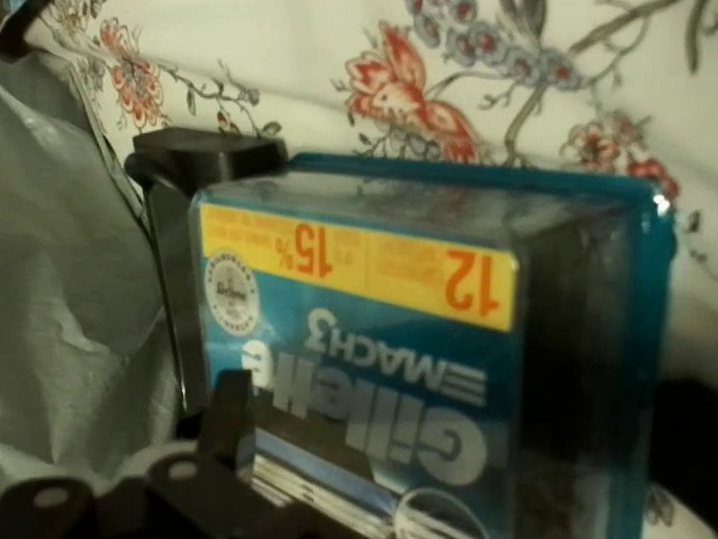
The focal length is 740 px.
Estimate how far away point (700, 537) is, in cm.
13.6
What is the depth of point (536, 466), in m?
0.126
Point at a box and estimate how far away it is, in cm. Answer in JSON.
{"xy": [435, 311], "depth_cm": 12.5}
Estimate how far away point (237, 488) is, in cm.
10.8
